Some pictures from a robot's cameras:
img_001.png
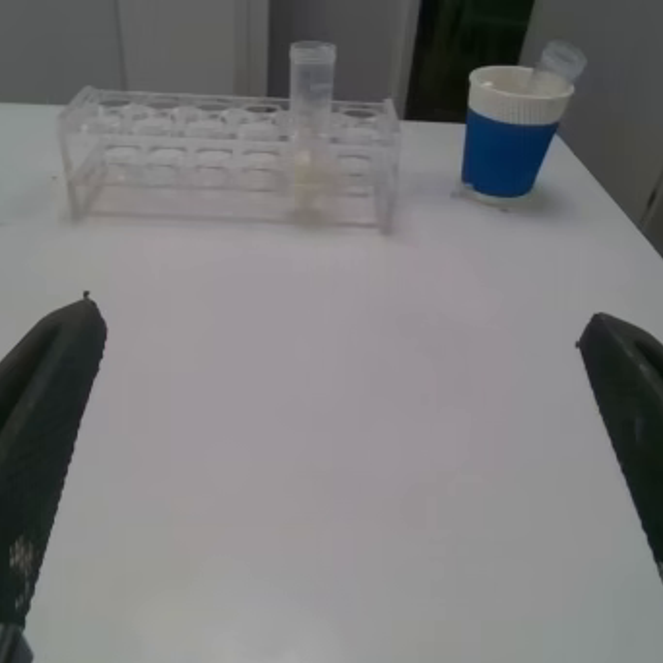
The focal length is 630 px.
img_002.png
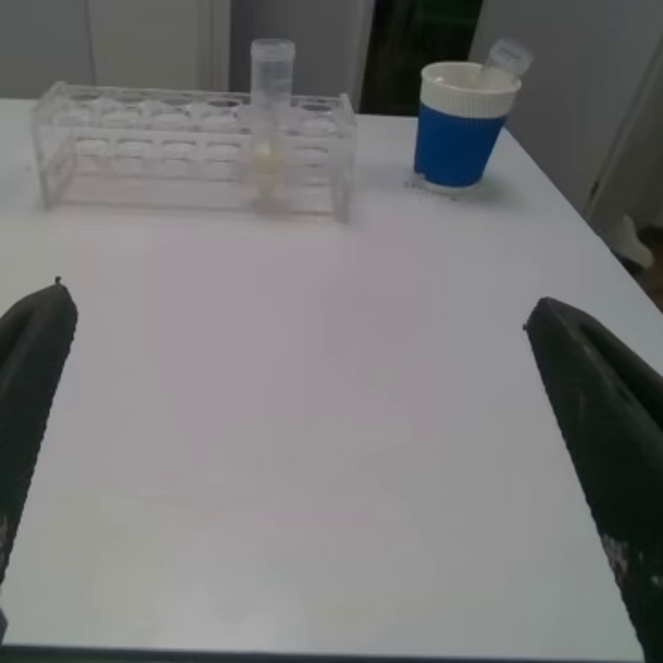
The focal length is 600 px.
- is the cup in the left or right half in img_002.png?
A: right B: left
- A: right
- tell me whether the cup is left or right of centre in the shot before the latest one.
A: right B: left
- A: right
